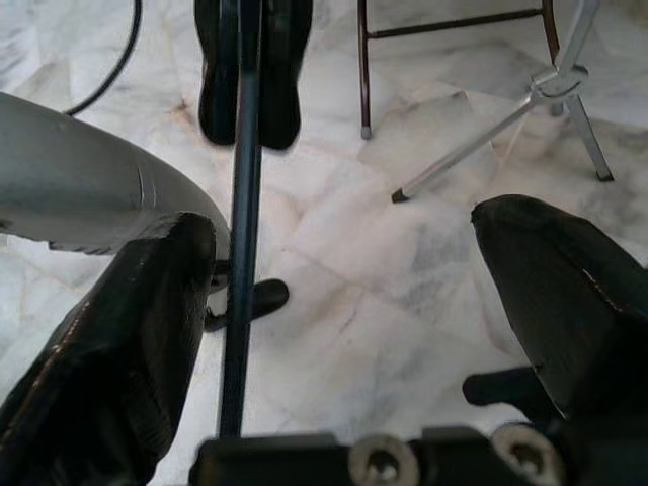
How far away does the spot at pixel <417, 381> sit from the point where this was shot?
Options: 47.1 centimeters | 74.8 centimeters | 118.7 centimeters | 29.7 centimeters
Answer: 74.8 centimeters
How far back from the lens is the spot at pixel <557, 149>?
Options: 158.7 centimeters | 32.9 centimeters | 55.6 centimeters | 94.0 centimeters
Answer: 94.0 centimeters
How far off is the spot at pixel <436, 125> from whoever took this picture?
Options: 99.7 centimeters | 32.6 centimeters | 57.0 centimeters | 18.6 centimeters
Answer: 99.7 centimeters
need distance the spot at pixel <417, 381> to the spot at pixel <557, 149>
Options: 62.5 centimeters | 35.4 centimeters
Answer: 62.5 centimeters
